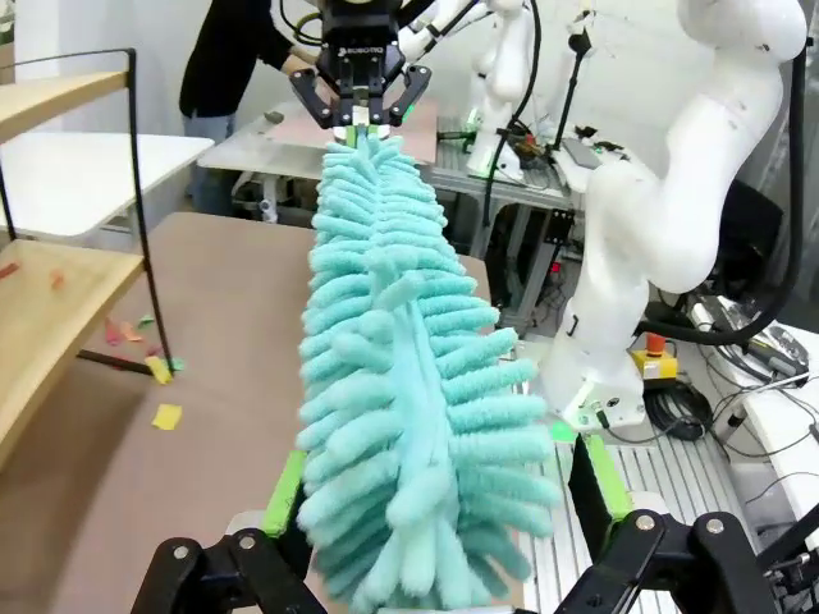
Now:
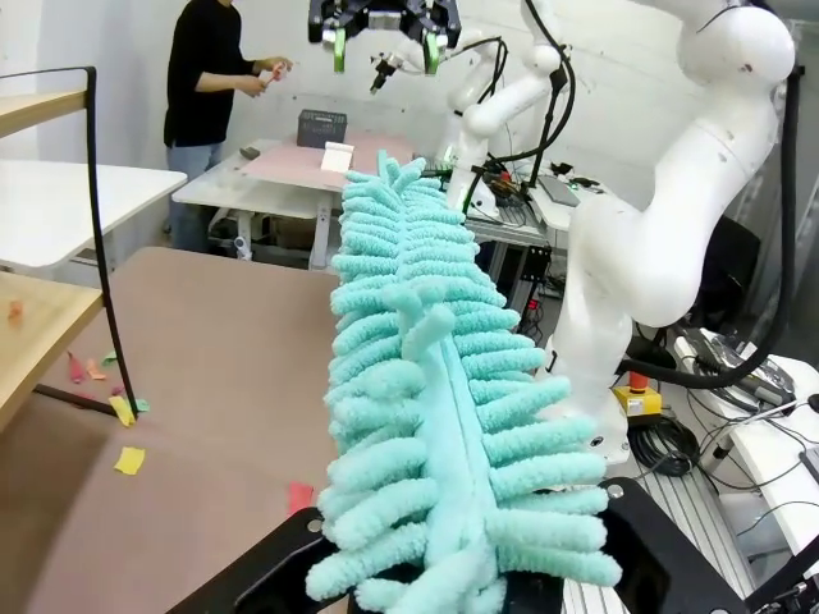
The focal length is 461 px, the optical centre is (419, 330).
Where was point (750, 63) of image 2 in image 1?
[767, 42]
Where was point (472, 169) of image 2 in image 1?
[497, 131]
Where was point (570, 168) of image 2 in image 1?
[594, 131]
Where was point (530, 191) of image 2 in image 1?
[554, 154]
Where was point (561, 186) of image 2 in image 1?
[584, 149]
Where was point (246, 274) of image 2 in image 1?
[273, 237]
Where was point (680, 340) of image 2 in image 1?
[697, 307]
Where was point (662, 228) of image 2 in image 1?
[677, 198]
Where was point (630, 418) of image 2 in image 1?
[646, 381]
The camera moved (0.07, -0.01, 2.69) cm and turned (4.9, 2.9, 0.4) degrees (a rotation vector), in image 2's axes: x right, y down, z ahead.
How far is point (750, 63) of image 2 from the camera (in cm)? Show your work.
Match in image 1: (767, 42)
Lens distortion: too large to triangulate
Depth ≈ 36.0 cm
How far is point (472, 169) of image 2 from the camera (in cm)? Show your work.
Match in image 1: (497, 131)
Lens distortion: too large to triangulate
Depth ≈ 160.8 cm
